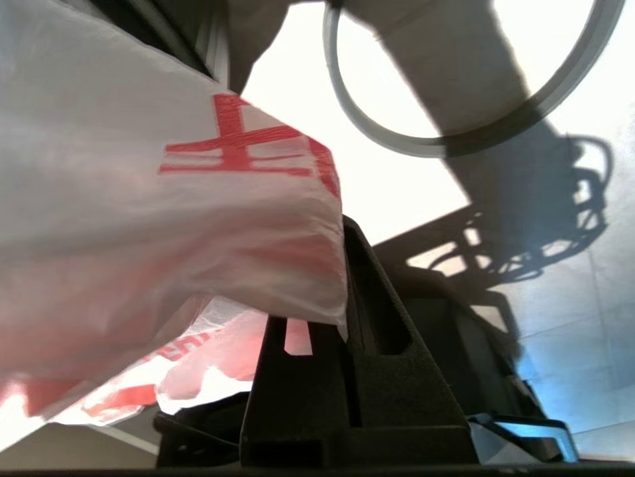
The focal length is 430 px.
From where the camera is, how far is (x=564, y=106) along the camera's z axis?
43.0 cm

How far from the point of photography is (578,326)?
652mm

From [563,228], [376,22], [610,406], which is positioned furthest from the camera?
[610,406]

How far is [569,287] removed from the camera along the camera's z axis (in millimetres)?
602

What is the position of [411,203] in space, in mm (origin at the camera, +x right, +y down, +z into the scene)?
(114, -43, 533)

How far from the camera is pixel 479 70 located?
1.343 ft

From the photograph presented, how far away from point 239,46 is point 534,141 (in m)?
0.32

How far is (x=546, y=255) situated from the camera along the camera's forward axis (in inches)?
22.37

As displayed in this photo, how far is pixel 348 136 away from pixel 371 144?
0.03m

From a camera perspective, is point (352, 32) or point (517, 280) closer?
point (352, 32)

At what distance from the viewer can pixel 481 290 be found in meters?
0.63

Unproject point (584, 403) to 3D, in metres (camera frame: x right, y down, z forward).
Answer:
(0.497, 0.309, 0.818)

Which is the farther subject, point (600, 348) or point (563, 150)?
point (600, 348)

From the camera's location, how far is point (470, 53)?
397 millimetres

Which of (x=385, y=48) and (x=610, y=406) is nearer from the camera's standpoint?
(x=385, y=48)

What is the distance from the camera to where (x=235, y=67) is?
424 millimetres

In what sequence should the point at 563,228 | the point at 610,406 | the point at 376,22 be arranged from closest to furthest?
1. the point at 376,22
2. the point at 563,228
3. the point at 610,406

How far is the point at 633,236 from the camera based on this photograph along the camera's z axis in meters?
0.53

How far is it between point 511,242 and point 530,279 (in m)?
0.07

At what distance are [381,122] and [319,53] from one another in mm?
101

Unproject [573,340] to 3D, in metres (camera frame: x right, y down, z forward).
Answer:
(0.396, 0.159, 0.680)

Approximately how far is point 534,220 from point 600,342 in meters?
0.29

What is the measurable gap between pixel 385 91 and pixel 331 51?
0.226ft
